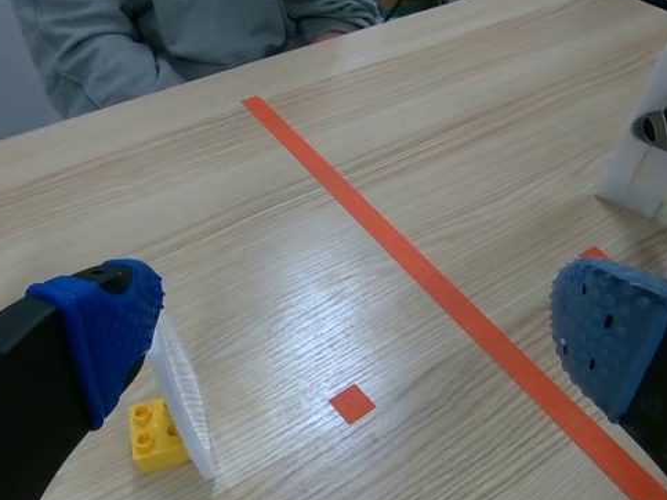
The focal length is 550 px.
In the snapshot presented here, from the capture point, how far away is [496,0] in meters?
0.703

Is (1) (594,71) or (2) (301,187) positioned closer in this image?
(2) (301,187)

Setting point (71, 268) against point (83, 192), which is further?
point (83, 192)

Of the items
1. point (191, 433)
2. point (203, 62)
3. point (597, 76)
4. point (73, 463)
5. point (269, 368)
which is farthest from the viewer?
point (203, 62)

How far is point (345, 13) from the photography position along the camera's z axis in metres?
0.865

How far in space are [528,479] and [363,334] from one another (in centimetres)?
12.5

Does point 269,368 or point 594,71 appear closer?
point 269,368

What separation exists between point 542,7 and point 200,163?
1.610 ft

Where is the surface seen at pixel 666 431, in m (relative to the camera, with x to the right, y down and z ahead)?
(0.052, 0.029, 0.086)

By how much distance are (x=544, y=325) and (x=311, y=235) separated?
17.4cm

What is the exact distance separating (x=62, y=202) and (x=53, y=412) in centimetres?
39.5

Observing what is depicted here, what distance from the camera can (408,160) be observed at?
1.561 ft

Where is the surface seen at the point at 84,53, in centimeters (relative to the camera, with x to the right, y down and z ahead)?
(-32.0, -25.3, 69.1)

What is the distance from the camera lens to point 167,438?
28.1 cm

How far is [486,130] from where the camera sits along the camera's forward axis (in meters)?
0.509

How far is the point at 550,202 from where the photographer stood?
0.443 metres

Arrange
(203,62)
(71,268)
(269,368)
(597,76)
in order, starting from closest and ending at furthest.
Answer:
(269,368), (71,268), (597,76), (203,62)

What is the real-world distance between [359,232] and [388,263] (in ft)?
0.120

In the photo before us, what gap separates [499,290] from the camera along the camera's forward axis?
0.379 m

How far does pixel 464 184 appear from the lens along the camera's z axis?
17.97 inches

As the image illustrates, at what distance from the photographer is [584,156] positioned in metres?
0.485

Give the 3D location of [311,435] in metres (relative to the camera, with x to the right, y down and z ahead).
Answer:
(-0.013, 0.105, 0.304)

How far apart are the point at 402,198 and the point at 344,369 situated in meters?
0.166
